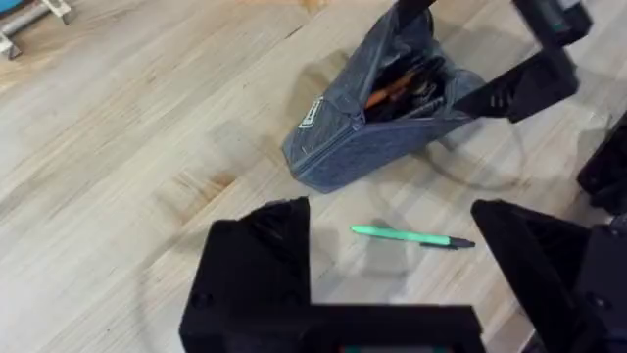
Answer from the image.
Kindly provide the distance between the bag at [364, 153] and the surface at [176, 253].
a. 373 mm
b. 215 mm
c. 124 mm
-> b. 215 mm
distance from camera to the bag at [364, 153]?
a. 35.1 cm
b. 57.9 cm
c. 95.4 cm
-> a. 35.1 cm
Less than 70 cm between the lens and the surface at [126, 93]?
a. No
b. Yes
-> b. Yes
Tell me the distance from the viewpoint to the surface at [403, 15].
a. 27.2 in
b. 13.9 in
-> b. 13.9 in
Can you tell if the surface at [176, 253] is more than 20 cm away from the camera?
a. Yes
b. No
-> a. Yes
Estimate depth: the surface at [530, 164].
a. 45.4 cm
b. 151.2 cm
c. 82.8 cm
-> a. 45.4 cm
